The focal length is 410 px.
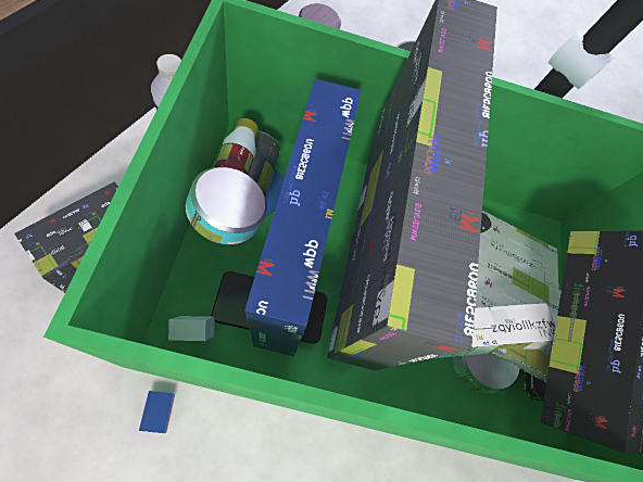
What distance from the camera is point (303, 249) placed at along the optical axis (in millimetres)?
382

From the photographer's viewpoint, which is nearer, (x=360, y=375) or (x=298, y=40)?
(x=298, y=40)

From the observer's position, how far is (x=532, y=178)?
61.6 cm

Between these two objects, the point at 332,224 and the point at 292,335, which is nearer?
the point at 292,335

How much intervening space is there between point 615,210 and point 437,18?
423 millimetres

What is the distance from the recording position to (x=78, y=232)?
47.5cm

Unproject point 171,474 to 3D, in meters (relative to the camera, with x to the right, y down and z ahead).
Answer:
(-0.172, 0.267, 0.462)

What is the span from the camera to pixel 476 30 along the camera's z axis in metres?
0.349

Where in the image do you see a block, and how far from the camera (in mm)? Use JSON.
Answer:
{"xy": [191, 328], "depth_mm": 484}

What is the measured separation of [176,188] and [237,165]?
0.258 feet

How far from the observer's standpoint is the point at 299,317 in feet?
1.168

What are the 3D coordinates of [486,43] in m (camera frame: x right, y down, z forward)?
(0.138, -0.165, 0.345)

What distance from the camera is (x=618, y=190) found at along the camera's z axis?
590 millimetres

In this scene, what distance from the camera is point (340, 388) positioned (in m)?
0.529

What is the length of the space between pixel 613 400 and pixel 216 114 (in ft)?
1.823

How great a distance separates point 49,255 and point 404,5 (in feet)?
2.609

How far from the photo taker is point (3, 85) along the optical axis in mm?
545

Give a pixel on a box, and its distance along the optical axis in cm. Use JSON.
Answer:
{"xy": [302, 220], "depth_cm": 39.4}

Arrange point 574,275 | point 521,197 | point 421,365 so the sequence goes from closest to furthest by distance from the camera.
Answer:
1. point 574,275
2. point 421,365
3. point 521,197
